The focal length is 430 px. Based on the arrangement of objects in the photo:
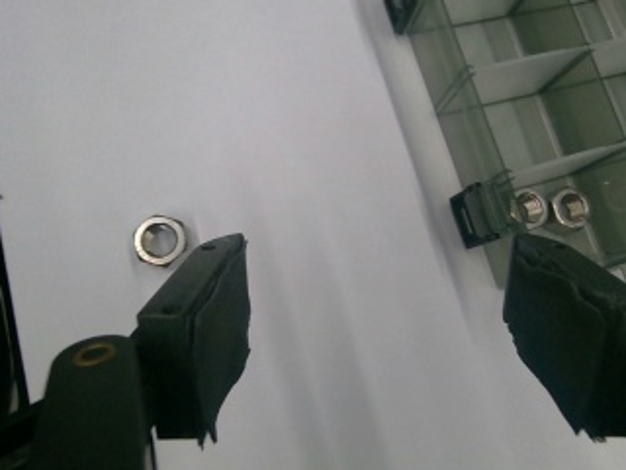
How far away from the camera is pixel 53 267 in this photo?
18.7 cm

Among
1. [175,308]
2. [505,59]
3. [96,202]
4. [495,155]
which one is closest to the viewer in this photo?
[175,308]

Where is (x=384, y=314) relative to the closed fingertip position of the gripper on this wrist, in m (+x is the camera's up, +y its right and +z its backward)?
(-0.030, 0.018, -0.085)

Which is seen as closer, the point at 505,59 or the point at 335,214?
the point at 335,214

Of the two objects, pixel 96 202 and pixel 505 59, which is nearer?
pixel 96 202

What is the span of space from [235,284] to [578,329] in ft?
0.205

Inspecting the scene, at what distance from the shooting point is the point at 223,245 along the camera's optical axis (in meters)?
0.092

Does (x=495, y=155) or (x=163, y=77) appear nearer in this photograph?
(x=495, y=155)

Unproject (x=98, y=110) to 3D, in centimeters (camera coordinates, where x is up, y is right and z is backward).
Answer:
(5.7, -9.8, -20.1)

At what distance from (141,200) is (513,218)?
161mm

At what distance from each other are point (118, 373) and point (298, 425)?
13.9 cm

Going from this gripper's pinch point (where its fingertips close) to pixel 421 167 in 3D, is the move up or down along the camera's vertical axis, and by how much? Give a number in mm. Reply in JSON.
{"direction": "up", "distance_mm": 41}

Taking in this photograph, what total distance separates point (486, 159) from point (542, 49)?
0.087m

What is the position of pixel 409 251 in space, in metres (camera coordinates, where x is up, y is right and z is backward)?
(-0.008, 0.047, -0.204)

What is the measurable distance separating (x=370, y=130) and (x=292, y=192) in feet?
0.170

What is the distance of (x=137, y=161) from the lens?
0.651 ft

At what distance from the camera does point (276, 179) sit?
0.203 m

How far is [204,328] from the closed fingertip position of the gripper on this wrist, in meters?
0.053

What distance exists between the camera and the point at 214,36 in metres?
0.213

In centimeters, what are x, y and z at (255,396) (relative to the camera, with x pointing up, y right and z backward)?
(-7.0, -2.5, -18.5)

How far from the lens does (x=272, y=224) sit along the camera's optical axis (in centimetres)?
19.9

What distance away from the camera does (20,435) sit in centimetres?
6.2

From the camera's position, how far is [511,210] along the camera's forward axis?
0.169m

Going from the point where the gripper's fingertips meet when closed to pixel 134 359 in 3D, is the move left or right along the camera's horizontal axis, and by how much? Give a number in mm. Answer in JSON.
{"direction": "left", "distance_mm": 43}

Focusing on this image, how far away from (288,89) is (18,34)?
0.125 meters

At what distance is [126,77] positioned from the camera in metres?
0.205

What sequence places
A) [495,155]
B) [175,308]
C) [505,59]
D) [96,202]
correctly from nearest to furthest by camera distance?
1. [175,308]
2. [495,155]
3. [96,202]
4. [505,59]
